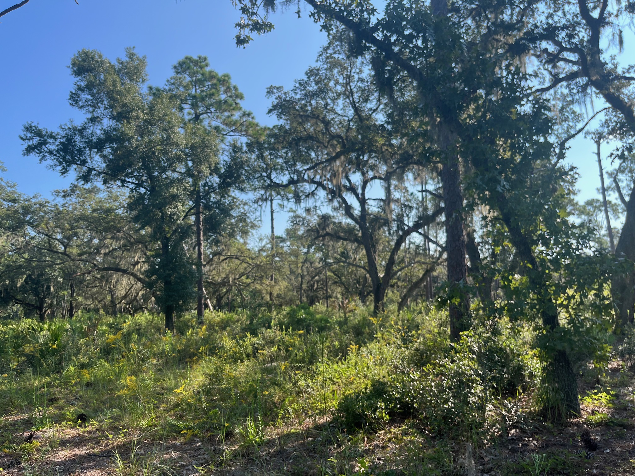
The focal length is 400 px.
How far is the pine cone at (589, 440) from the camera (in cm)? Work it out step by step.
Opposite edges: (582, 431), (595, 450)
Real size ≈ 21.5 cm
Size in the image = √((595 − 582)² + (450 − 431)²) = 23 px
Distance from the camera = focal length × real size / size in the image = 400 × 21.5 / 23 = 373.9 cm
